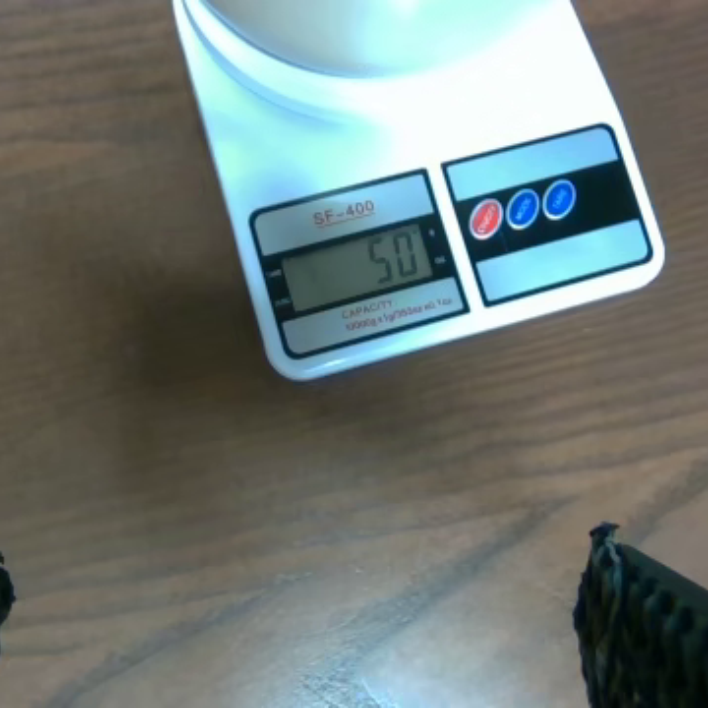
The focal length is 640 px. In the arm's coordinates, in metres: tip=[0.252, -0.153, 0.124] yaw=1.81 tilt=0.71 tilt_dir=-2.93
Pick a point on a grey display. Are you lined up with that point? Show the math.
Grey display: at (378, 262)
Spot straight below the gripper: (284, 547)
Gap right in the picture ≈ 0.032 m
Gap up in the picture ≈ 0.097 m
Picture right, in the arm's axes = (cos(yaw), sin(yaw)) = (cos(1.81), sin(1.81)) = (-0.237, 0.972)
Picture up, in the arm's axes = (-sin(yaw), cos(yaw)) = (-0.972, -0.237)
Move = gap right * picture right + gap up * picture up = 0.032 * (-0.237, 0.972) + 0.097 * (-0.972, -0.237) = (-0.102, 0.008) m
Target = tip + move = (0.252, -0.153) + (-0.102, 0.008) = (0.150, -0.145) m
Length of the move = sqrt((-0.102)^2 + 0.008^2) = 0.102 m
Lined up (within 0.02 m)? 0.102 >= 0.02, so no
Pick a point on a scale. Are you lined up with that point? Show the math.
Scale: at (439, 205)
Spot straight below the gripper: (284, 547)
Gap right in the picture ≈ 0.054 m
Gap up in the picture ≈ 0.119 m
Picture right, in the arm's axes = (cos(yaw), sin(yaw)) = (cos(1.81), sin(1.81)) = (-0.237, 0.972)
Picture up, in the arm's axes = (-sin(yaw), cos(yaw)) = (-0.972, -0.237)
Move = gap right * picture right + gap up * picture up = 0.054 * (-0.237, 0.972) + 0.119 * (-0.972, -0.237) = (-0.128, 0.024) m
Target = tip + move = (0.252, -0.153) + (-0.128, 0.024) = (0.124, -0.129) m
Length of the move = sqrt((-0.128)^2 + 0.024^2) = 0.130 m
Lined up (within 0.02 m)? 0.130 >= 0.02, so no
